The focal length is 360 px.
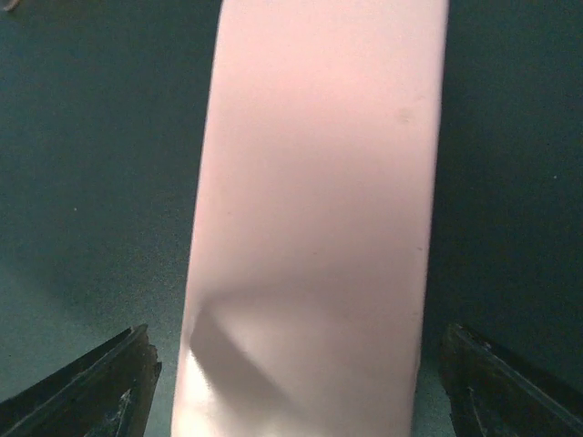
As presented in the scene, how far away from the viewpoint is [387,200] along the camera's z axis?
0.092 m

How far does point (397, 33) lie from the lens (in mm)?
94

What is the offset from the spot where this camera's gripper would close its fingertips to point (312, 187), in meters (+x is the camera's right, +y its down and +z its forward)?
(0.004, -0.042, 0.001)

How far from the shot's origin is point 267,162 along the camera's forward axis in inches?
3.92

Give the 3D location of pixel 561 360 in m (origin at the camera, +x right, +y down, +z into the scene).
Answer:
(0.083, 0.043, 0.106)

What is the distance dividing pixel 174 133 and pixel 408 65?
0.095 meters

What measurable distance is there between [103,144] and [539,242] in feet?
0.562

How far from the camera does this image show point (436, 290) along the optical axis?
11.7cm

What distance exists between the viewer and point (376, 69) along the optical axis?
9.5 centimetres

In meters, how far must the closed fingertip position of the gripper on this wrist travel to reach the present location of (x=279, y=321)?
0.008

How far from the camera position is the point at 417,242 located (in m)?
0.089

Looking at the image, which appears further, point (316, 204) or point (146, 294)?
point (146, 294)

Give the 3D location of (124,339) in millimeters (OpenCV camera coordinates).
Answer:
(-38, 28, 83)

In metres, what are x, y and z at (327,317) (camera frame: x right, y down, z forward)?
(0.010, 0.025, 0.093)

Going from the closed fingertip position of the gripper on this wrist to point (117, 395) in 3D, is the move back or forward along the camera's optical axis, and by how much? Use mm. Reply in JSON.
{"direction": "back", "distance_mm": 22}

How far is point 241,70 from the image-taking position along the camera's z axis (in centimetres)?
10.4

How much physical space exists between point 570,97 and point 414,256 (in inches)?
3.05

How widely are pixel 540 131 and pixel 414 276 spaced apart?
6.9 cm

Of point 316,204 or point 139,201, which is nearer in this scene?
point 316,204

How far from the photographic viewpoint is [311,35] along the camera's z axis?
0.100m

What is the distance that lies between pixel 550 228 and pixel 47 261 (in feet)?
0.646

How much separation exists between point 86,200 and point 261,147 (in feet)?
0.326

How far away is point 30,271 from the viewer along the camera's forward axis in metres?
0.161

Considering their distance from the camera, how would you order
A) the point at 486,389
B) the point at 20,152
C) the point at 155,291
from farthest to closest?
the point at 20,152, the point at 155,291, the point at 486,389

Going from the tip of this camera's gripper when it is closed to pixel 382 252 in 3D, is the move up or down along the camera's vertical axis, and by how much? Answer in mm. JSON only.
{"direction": "up", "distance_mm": 25}

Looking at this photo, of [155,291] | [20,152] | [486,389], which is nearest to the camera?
[486,389]

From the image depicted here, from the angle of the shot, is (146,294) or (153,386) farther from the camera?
(146,294)
